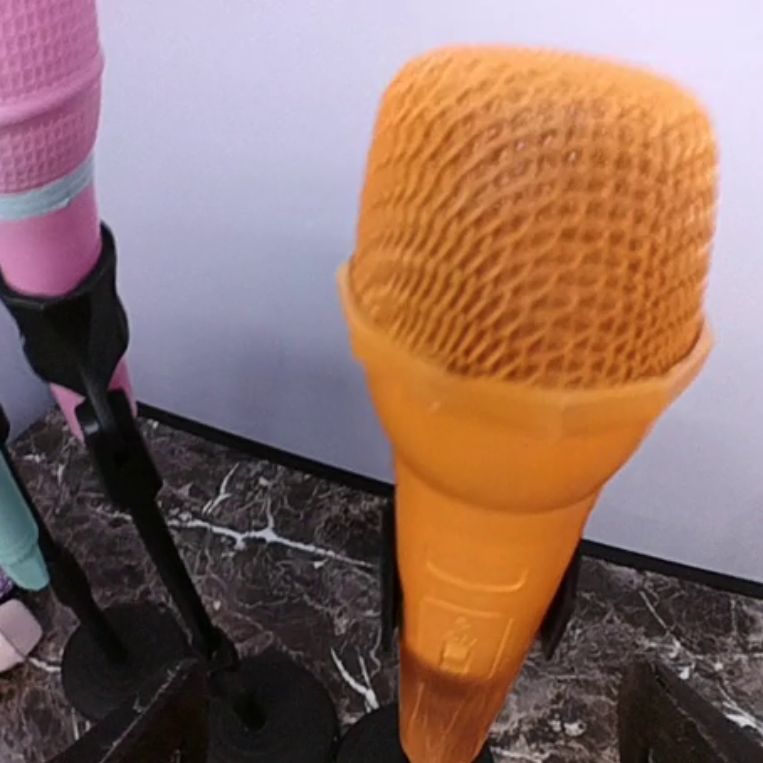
Q: To swap the places of the pink microphone located at (10,66) and the orange microphone located at (521,281), which way in the image must the pink microphone located at (10,66) move, right or left?
a: left
b: right
A: b
Q: Which way would you flick the pink microphone located at (10,66), left or right from the camera's view, to shrink its gap to the orange microphone located at (521,281)?
a: left
b: right
A: b
Q: Picture a shutter sliding down over the image from the top. Which gets covered first: the pink microphone located at (10,66) or the orange microphone located at (521,281)?
a: the pink microphone
b: the orange microphone
A: a
Q: A robot ignoring depth compares the image sizes of the orange microphone located at (521,281) and the pink microphone located at (10,66). Would it underestimate or overestimate the true size of the orange microphone located at (521,281) relative to the pink microphone located at (10,66)?
a: underestimate
b: overestimate
A: b
Q: A shout from the camera bounces off each object. Which of the pink microphone located at (10,66) or the orange microphone located at (521,281) sends its echo back quicker?
a: the orange microphone
b: the pink microphone
A: a
